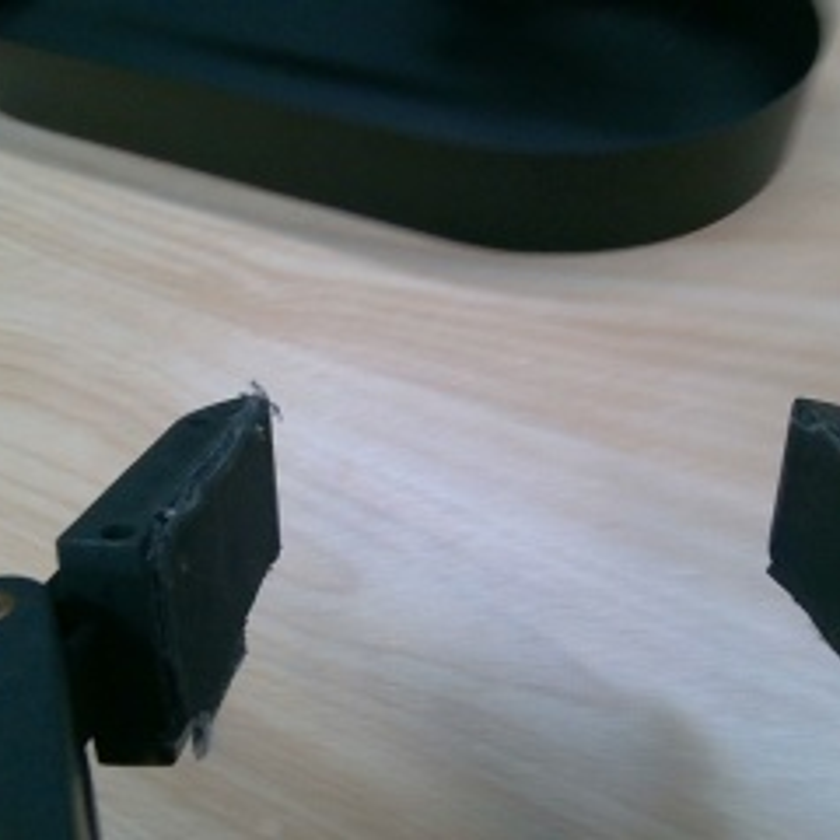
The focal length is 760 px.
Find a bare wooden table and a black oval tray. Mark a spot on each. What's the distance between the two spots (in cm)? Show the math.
Bare wooden table: at (512, 369), depth ≈ 17.0 cm
Black oval tray: at (425, 166), depth ≈ 18.3 cm
Gap in the image plane ≈ 5.4 cm
Depth gap = 18.3 − 17.0 = 1.3 cm
Distance = √(gap in the image plane² + depth gap²) = √(5.4² + 1.3²) = 5.6 cm
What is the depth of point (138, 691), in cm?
6.9
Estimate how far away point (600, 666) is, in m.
0.127
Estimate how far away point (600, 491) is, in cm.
14.9
